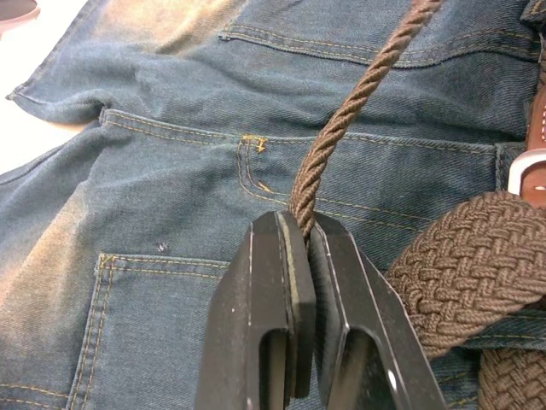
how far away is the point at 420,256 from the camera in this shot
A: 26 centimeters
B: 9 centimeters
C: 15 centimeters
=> B
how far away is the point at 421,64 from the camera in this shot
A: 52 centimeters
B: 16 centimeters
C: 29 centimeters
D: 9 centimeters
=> B
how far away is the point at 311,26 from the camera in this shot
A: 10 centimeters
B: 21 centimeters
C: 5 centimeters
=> B
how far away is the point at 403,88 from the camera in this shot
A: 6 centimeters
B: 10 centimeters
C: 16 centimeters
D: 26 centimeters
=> C
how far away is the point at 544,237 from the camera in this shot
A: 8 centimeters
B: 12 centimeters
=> A
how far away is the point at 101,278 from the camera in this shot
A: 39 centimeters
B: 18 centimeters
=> B
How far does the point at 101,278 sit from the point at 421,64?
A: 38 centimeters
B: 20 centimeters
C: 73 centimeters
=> B
